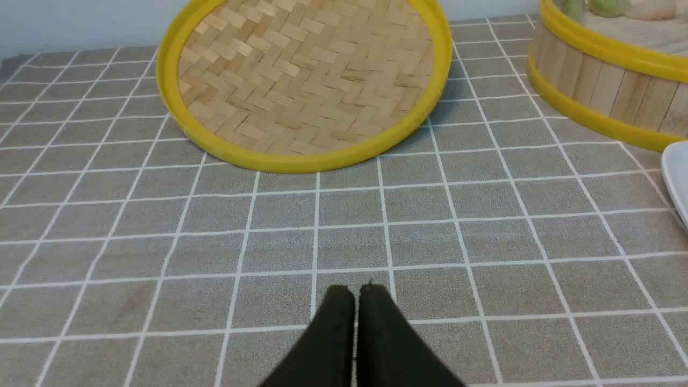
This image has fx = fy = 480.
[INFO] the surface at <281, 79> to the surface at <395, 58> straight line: 10.5 centimeters
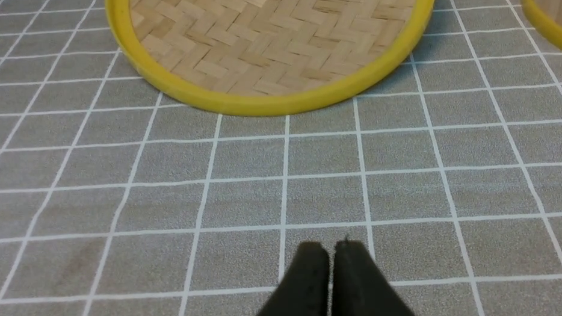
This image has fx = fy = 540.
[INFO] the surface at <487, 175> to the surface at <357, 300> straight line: 25.0 centimeters
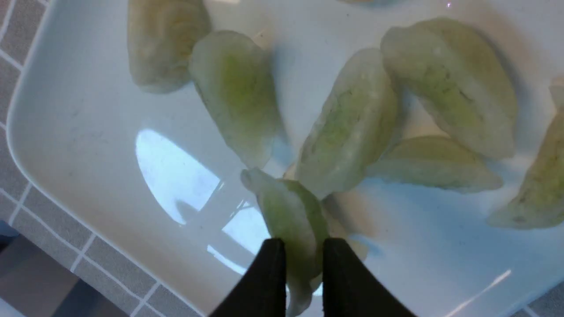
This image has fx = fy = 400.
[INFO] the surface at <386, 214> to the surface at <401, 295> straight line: 4.6 centimeters
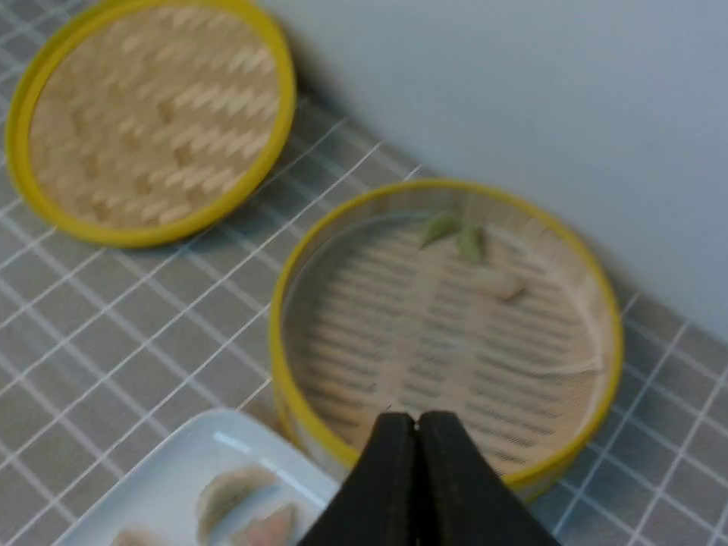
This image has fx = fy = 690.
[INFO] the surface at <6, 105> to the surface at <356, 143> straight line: 34.4 centimeters
